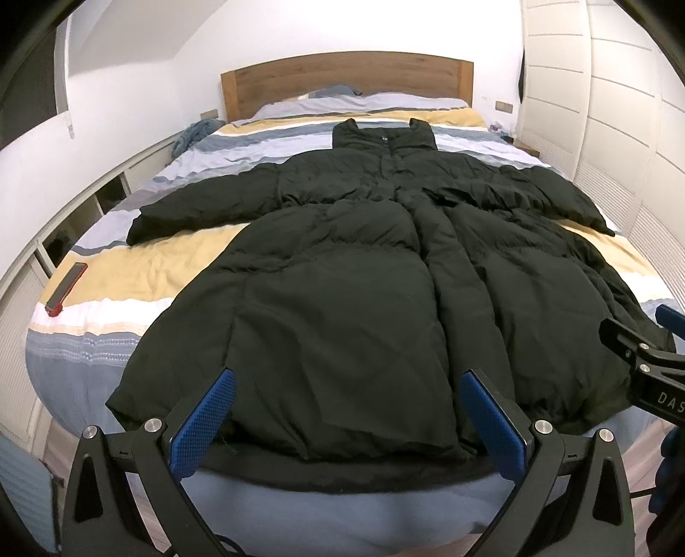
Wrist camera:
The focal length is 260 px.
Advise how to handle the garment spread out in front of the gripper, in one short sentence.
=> Grip the fabric gently and lift it slowly so it doesn't snag or tear.
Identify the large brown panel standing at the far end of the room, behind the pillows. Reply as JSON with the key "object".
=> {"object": "headboard"}
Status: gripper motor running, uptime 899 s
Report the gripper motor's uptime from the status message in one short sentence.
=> The gripper motor's uptime is 899 s.
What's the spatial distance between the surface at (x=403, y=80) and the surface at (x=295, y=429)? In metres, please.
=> 2.01 m
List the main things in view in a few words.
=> Puffy jacket, striped bedding, bed, wooden headboard, phone-like object, gripper fingers
